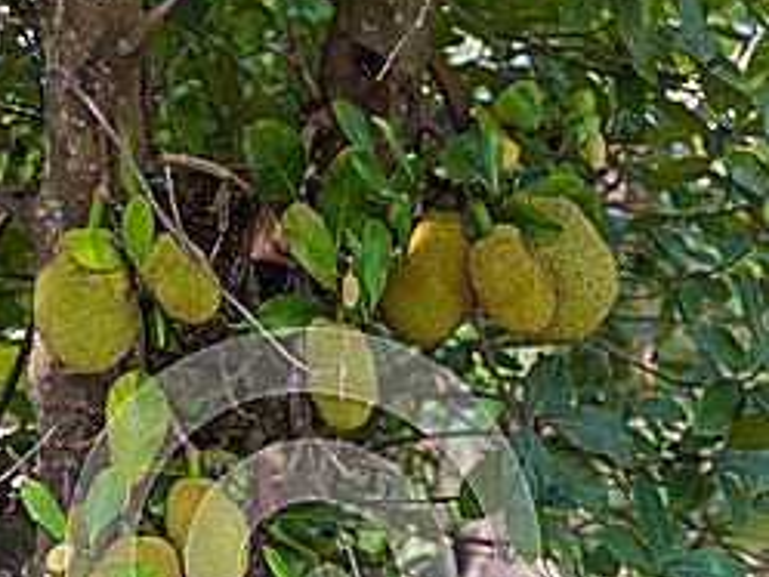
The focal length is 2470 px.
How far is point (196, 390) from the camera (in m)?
4.04
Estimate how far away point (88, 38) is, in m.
3.93
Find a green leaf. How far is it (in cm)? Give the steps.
Pixel: (137, 427)
Endpoints: (128, 482), (143, 377)
Span in pixels = √((143 − 128)² + (482 − 377)²) = 106 px
Real span ≈ 15.9 cm
Depth = focal length × real span ÷ span in pixels = 2470 × 15.9 ÷ 106 = 370.5 cm
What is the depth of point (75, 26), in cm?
392.8
